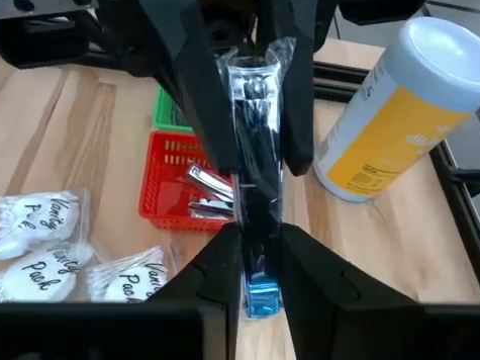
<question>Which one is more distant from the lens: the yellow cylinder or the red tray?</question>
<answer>The red tray</answer>
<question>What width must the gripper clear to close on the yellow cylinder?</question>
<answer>About 10.3 centimetres</answer>
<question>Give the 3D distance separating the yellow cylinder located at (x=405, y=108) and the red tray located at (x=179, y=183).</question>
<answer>About 26.8 centimetres</answer>
